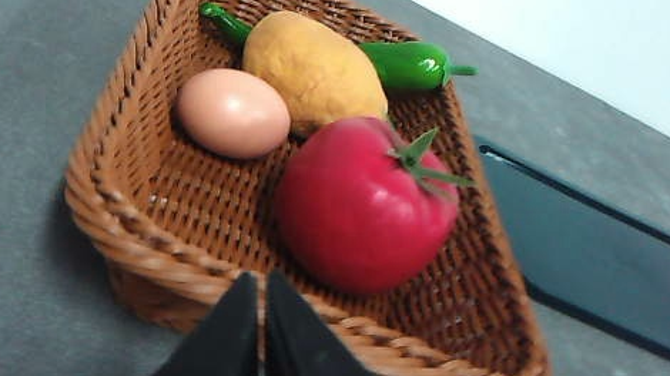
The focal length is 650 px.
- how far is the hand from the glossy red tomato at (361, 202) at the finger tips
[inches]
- It's 5.5in.
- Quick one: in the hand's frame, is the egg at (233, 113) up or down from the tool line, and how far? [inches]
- For the arm to point straight at the egg at (233, 113), its up/down shift in gripper coordinates is 1.1in down.
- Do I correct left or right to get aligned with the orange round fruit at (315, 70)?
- Right, judging by the image.
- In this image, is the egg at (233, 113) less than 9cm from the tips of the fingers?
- No.
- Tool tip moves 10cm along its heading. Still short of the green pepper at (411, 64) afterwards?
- Yes.
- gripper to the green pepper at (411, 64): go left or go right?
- Easy: right.
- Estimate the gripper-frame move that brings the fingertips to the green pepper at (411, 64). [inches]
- Measured from the fingertips in the gripper frame, the green pepper at (411, 64) lies 3.7in to the right, 1.2in down and 11.5in forward.
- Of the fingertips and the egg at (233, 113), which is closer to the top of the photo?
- The egg at (233, 113) is nearer the top of the photo than the fingertips.
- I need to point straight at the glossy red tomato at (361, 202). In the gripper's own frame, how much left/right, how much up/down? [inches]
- Move the gripper 1.5in to the right and 1.8in down.
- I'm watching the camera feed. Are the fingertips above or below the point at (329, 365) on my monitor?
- The fingertips appear above the point at (329, 365) in the photo.
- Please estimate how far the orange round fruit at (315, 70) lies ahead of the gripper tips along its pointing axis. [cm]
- Approximately 23.4cm.
